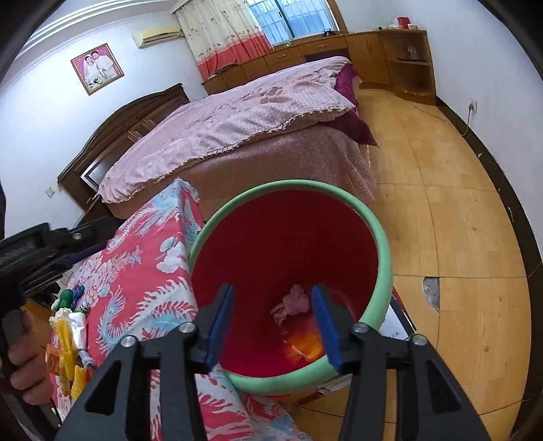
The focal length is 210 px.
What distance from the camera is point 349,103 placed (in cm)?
48.5

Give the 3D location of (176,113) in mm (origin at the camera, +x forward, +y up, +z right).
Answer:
(1929, 1415, -1112)

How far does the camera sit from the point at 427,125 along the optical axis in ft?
3.614

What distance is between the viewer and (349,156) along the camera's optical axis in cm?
55.7

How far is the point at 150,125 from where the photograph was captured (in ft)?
6.244

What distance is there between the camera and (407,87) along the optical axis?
4.680 ft

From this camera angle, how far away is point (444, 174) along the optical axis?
0.789 m

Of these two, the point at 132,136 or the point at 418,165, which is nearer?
the point at 418,165

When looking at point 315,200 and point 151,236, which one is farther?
point 151,236

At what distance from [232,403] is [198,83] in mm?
3712

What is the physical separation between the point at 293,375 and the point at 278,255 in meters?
0.237

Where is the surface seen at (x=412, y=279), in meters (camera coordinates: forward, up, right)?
(0.590, -0.151, 0.481)

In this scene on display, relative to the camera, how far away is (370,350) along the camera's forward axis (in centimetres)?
6.1

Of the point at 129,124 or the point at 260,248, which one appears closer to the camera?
the point at 260,248

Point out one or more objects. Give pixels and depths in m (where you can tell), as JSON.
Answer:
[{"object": "orange wad", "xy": [305, 345]}, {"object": "crumpled white wad", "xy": [295, 301], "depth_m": 0.395}]

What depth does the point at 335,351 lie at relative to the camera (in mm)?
70

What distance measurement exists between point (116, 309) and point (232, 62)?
134.74 inches

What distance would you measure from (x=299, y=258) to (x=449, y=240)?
693 millimetres
